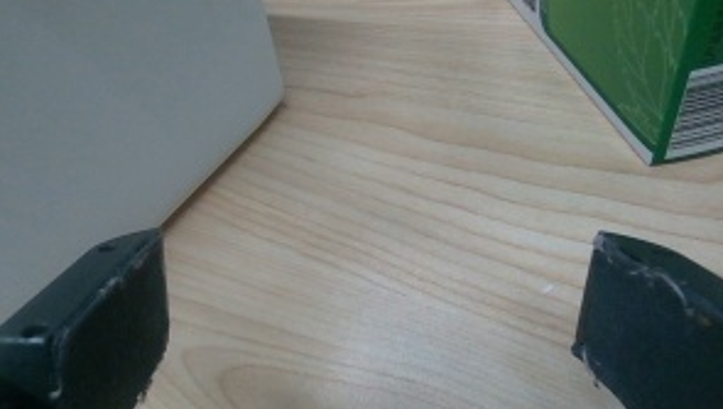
**If I'm looking through this camera, how far away is the surface at (265,233)? Roughly is fine. Tell me briefly.**
Maybe 181 millimeters.

**From where the camera sits, does the surface at (263,106) lie nearer than the surface at (557,400)?**
No

**Which one is more in the foreground, the surface at (6,25) or the surface at (493,184)? Tell me briefly.**
The surface at (6,25).

**distance from the surface at (6,25) to the surface at (557,400)? Roughly is fine. Tell me briefly.**
Best guess: 160 millimeters.

**Could you check which is nearer to the camera, the surface at (513,393) or the surface at (687,385)? Tell me briefly.**
The surface at (687,385) is nearer the lens.

**Using depth, how far is the surface at (265,233) from the surface at (263,106)? Roughly is fine. Tell me briefly.**
Close to 67 millimeters.

